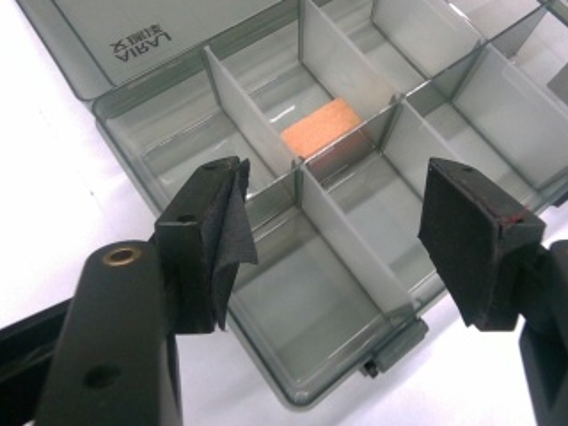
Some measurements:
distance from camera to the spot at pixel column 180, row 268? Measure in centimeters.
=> 8.0
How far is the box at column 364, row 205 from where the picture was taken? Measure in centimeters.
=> 17.5
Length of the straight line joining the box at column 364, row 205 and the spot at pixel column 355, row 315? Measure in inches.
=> 1.9
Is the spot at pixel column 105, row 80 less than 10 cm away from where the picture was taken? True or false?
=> False.
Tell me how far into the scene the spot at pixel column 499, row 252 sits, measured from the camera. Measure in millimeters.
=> 75
